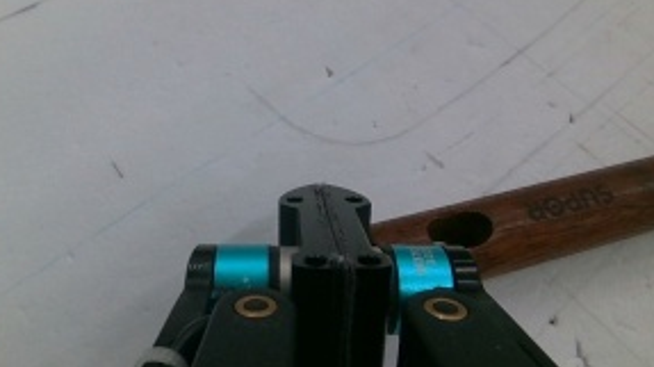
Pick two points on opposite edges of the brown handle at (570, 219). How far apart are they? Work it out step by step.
Actual size ≈ 1.7 cm
Opposite edges: (561, 178), (578, 251)
Apparent size = √((578 − 561)² + (251 − 178)²) = 75 px
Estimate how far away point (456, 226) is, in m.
0.100
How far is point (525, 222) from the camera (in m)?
0.100
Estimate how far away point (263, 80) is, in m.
0.138
